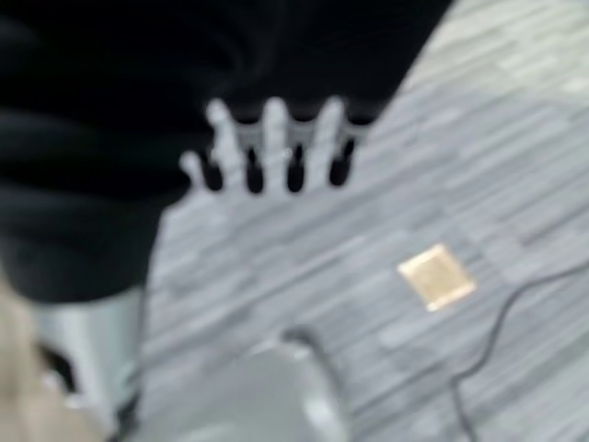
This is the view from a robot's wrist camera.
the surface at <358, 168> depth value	681 millimetres
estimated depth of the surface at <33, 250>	105 millimetres
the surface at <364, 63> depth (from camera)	79 millimetres
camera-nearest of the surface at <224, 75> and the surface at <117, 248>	the surface at <224, 75>
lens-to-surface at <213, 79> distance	66 millimetres
